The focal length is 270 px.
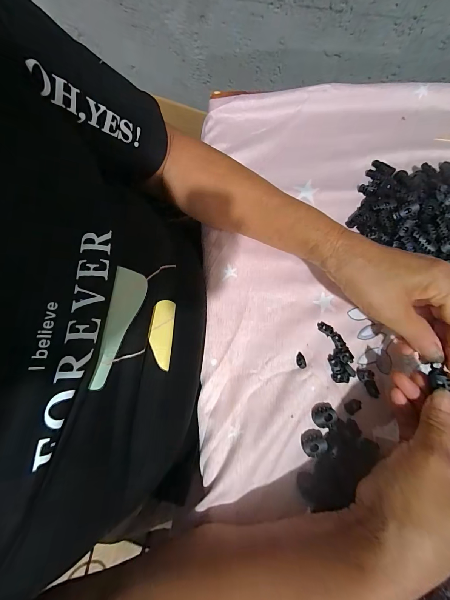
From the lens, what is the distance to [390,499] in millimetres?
215

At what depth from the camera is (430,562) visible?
0.200 metres

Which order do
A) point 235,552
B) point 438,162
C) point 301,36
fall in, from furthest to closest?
point 301,36 → point 438,162 → point 235,552

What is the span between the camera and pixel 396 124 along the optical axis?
35.7 centimetres

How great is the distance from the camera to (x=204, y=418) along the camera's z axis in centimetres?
29.5

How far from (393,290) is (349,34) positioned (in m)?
0.703

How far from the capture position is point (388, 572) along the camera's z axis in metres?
0.203

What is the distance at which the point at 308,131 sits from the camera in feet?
1.158

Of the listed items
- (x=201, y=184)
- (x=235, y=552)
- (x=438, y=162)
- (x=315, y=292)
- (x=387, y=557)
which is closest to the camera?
(x=387, y=557)

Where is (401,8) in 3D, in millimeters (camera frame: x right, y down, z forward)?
(378, -623, 463)

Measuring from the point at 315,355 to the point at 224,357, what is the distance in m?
0.096

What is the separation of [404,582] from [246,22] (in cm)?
86.9

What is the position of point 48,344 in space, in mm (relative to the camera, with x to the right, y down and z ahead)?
(-101, 21, 166)

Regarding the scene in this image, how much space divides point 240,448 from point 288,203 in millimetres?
231

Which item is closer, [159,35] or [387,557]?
[387,557]

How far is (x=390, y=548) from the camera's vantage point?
206 mm

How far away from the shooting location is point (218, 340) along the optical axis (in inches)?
11.92

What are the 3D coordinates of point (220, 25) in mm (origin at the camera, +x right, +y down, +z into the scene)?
(-10, -654, 525)

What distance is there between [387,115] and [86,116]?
41.4cm

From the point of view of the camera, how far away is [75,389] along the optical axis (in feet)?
0.545

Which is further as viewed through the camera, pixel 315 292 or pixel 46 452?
pixel 315 292

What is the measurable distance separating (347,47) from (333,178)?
51.9cm

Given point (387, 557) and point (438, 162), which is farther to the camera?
point (438, 162)
